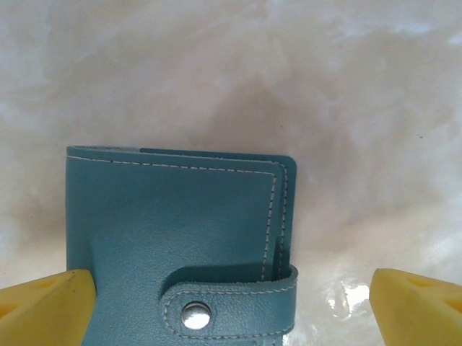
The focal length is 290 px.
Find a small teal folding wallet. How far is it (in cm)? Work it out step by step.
Position in the image: (180, 233)
Endpoints: (67, 246), (289, 246)
Apparent size = 289 − 67 = 222 px
True size ≈ 7.6 cm
Depth = focal length × true size / apparent size = 290 × 7.6 / 222 = 9.9 cm
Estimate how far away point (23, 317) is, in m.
0.064
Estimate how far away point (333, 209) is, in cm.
11.3
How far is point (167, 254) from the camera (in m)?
0.092
